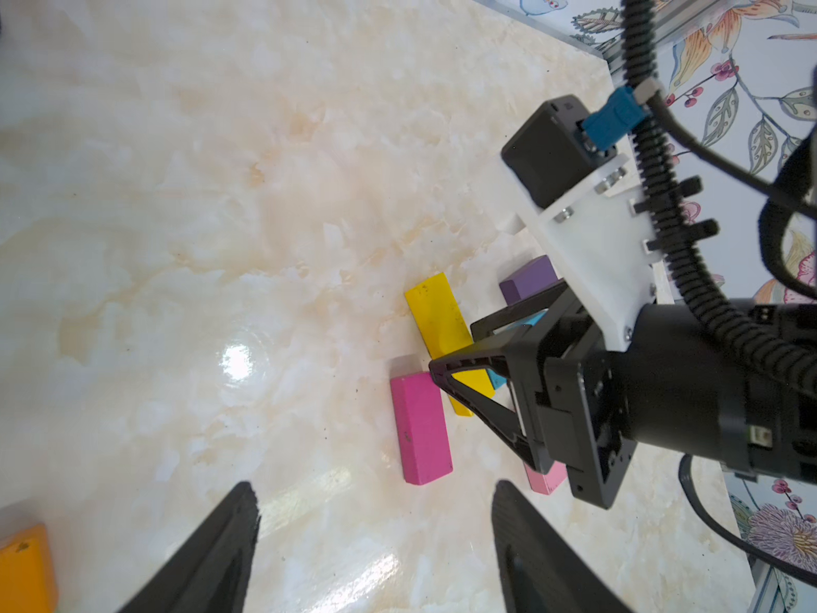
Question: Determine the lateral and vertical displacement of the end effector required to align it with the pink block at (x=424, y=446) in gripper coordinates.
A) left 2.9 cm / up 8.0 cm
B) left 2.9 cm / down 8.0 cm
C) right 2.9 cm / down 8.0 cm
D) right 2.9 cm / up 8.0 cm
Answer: C

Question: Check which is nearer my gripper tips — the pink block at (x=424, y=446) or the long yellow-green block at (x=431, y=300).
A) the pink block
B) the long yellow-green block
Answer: A

